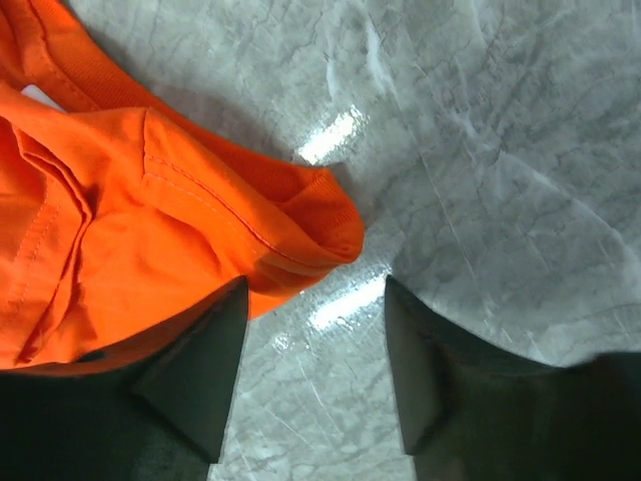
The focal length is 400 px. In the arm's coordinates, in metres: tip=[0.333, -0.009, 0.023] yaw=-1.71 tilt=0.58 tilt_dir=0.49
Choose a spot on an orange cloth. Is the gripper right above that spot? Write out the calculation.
Orange cloth: at (134, 210)
Going straight down, the gripper lands at: (314, 287)
Offset right in the picture: about -0.079 m
Offset up in the picture: about 0.022 m
Picture right, in the arm's axes = (cos(yaw), sin(yaw)) = (cos(-1.71), sin(-1.71)) = (-0.139, -0.990)
Picture up, in the arm's axes = (-sin(yaw), cos(yaw)) = (0.990, -0.139)
Move = offset right * picture right + offset up * picture up = -0.079 * (-0.139, -0.990) + 0.022 * (0.990, -0.139) = (0.033, 0.075) m
Target = tip + move = (0.333, -0.009) + (0.033, 0.075) = (0.366, 0.066) m
Distance to move = sqrt(0.033^2 + 0.075^2) = 0.082 m
Lined up (within 0.02 m)? 0.082 >= 0.02, so no
